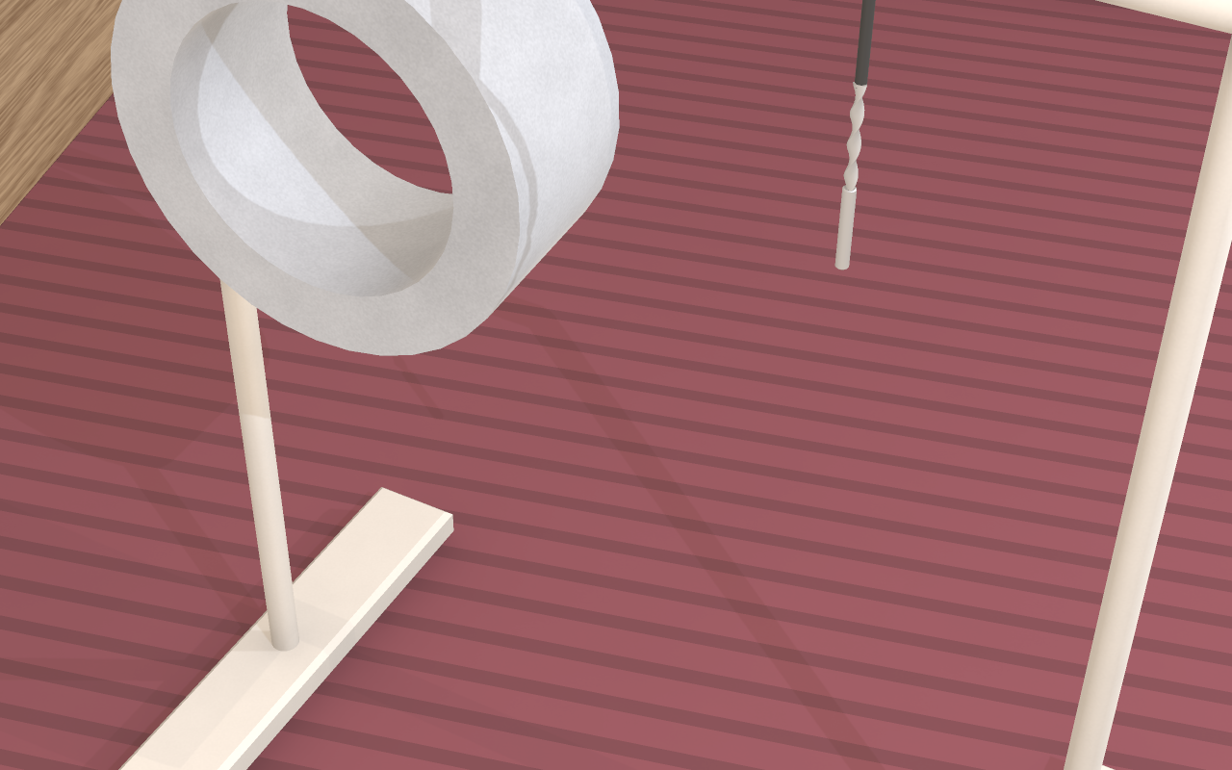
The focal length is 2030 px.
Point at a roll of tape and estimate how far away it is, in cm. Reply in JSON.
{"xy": [337, 209], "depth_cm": 50.6}
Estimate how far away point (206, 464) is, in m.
0.758
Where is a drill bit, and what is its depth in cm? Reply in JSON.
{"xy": [851, 182], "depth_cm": 45.1}
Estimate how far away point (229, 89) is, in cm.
49.2
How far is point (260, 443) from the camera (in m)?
0.608
